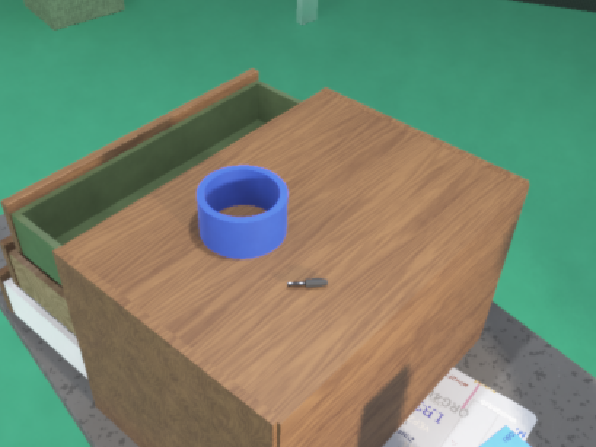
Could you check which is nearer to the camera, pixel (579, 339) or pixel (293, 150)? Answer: pixel (293, 150)
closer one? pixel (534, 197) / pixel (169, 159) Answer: pixel (169, 159)
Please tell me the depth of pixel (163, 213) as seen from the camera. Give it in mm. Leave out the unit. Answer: 754
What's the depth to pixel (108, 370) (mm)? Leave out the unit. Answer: 776
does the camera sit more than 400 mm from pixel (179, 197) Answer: Yes
